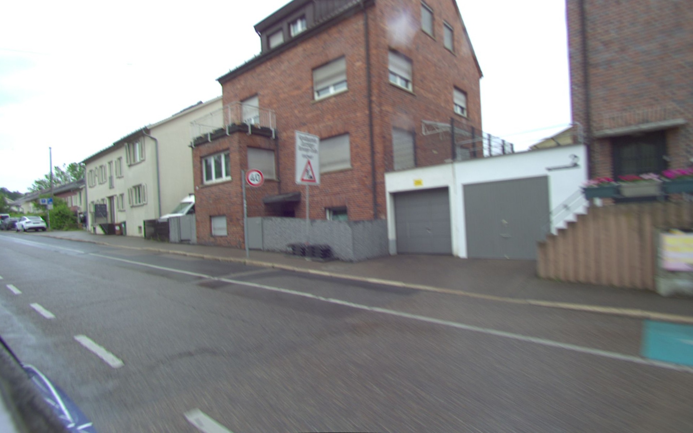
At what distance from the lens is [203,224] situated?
16691mm

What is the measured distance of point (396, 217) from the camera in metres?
12.6

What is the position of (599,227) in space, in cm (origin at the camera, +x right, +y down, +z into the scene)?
(494, 22, 689)

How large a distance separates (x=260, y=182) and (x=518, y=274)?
27.7 ft

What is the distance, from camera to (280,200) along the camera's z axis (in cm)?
1469

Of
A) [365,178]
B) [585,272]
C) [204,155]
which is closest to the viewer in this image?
[585,272]

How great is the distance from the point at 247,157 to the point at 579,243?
12006 mm

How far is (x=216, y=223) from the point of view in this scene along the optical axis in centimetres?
1622

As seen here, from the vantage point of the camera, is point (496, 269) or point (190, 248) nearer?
point (496, 269)

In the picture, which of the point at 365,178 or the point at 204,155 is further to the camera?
the point at 204,155

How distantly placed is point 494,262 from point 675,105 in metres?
5.15

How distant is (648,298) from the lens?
6140 mm

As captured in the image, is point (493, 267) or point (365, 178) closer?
point (493, 267)

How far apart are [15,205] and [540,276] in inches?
3480

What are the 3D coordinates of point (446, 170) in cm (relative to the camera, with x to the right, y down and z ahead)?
(321, -132, 1096)

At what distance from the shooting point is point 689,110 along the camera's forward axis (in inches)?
308

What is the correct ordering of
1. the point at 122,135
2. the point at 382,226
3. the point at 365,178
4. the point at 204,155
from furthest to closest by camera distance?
the point at 122,135
the point at 204,155
the point at 365,178
the point at 382,226

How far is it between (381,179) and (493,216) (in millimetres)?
3974

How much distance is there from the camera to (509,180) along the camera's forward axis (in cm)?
978

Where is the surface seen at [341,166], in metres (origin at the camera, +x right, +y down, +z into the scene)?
(0.04, -1.81, 13.90)

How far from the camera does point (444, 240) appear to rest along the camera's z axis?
37.7 ft

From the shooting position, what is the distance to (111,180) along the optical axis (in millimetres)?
29958

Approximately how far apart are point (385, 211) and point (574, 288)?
21.1 feet
